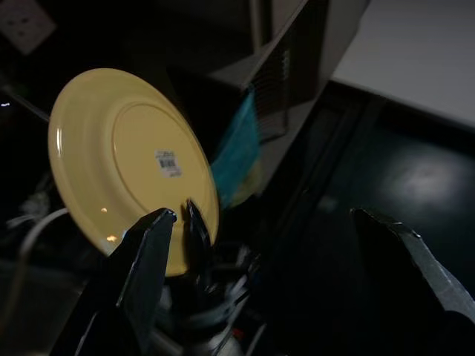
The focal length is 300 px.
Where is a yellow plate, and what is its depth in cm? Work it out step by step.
Pixel: (128, 159)
Endpoints: (77, 76), (186, 269)
Span in pixels = √((186 - 77)² + (269 - 76)²) = 222 px
Physical span ≈ 19.5 cm
Distance = focal length · physical span / span in pixels = 300 · 19.5 / 222 = 26.4 cm
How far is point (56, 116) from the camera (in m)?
0.214
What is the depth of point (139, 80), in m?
0.336
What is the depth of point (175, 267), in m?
0.276
